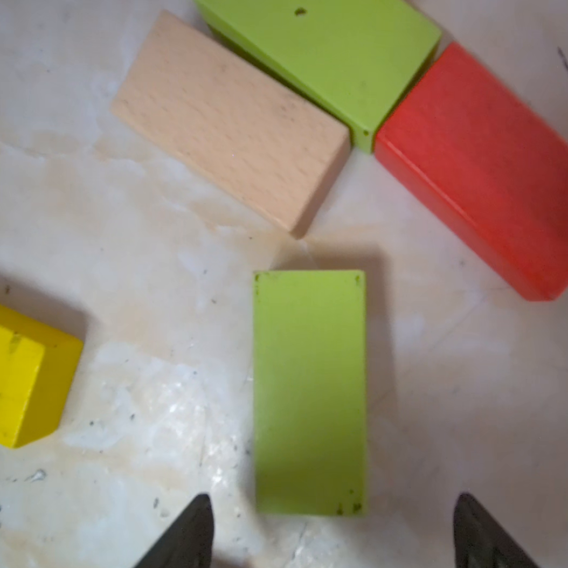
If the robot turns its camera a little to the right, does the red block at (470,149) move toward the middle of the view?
yes
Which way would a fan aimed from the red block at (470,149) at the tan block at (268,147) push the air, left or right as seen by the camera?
left
